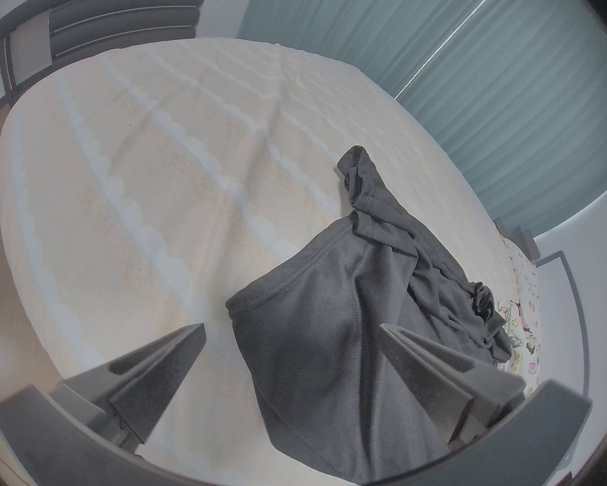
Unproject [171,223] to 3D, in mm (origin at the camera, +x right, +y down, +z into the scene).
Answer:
(-87, -12, 107)

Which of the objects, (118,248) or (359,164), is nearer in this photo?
(118,248)

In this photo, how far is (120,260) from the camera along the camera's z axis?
83 mm

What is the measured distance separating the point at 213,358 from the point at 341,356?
3.36 inches

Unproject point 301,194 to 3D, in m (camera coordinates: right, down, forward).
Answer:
(-0.001, -0.046, 0.174)

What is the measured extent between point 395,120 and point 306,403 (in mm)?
723

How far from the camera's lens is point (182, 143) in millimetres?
132

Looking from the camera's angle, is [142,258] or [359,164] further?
[359,164]

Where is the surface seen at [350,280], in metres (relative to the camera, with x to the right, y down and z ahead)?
(0.038, 0.030, 0.149)

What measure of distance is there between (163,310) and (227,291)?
0.133ft

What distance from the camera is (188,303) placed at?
96 mm

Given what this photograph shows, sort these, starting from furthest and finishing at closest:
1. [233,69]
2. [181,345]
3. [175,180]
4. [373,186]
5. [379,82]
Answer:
[379,82]
[233,69]
[373,186]
[175,180]
[181,345]

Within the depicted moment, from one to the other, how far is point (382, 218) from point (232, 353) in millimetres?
165

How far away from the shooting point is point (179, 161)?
12.5 centimetres

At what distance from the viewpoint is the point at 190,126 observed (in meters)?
0.143

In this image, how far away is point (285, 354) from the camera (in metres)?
0.104

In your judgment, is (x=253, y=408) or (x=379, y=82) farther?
(x=379, y=82)

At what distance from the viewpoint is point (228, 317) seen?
10.3 cm

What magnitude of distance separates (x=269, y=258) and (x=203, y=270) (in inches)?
1.83

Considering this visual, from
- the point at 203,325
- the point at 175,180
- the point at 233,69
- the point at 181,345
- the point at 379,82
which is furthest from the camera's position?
the point at 379,82

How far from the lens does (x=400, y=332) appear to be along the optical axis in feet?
0.266

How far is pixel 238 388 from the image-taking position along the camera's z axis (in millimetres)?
87

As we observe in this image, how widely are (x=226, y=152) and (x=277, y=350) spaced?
0.163 metres
